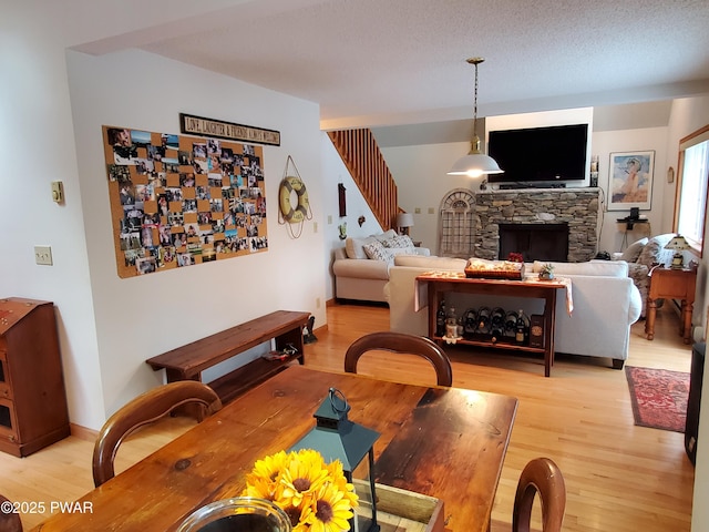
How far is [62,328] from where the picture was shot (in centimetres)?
269

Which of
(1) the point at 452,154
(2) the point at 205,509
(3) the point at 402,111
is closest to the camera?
(2) the point at 205,509

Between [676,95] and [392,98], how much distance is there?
256cm

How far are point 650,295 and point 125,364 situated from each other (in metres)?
4.48

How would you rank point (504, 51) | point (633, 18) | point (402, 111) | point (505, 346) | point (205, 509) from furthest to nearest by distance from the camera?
point (402, 111), point (505, 346), point (504, 51), point (633, 18), point (205, 509)

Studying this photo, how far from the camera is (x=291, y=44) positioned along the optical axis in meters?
2.82

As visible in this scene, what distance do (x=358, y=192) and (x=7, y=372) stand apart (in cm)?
511

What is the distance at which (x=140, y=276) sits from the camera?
9.28 feet

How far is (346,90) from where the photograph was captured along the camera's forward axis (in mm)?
4023

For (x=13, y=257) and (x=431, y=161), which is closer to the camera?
(x=13, y=257)

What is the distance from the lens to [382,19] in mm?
2432

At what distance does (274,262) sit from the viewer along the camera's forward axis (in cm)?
404

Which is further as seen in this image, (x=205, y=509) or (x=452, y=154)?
(x=452, y=154)

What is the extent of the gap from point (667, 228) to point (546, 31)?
5199 mm

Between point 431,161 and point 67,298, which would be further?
point 431,161

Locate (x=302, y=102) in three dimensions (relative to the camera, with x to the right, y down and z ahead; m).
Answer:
(-0.49, -1.55, 4.34)

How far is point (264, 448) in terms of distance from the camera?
1.21m

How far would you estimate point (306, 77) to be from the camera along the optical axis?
3.54 m

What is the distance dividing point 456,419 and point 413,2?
1953mm

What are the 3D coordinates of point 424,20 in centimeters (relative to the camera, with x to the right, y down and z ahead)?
(38, -132, 247)

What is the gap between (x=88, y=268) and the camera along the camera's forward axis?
8.29 ft

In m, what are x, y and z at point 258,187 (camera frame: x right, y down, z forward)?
(-0.79, -0.64, 3.77)

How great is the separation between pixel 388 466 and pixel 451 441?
0.21 metres
